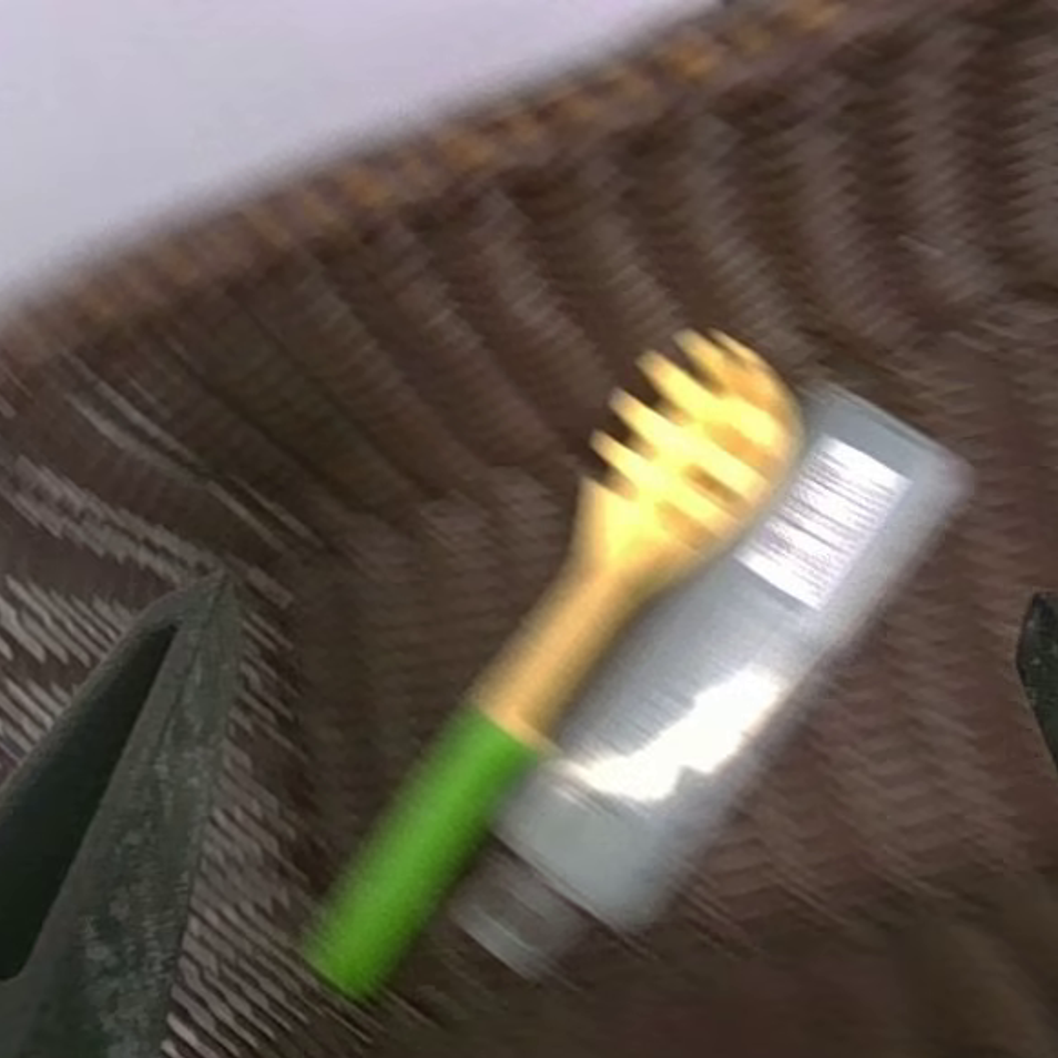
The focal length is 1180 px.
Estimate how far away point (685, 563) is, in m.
0.263
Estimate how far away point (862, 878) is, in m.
0.261
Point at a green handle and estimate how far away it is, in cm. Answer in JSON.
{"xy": [428, 834], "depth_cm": 26.7}
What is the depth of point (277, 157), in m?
0.227
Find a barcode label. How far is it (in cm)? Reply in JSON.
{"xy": [807, 543], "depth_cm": 25.9}
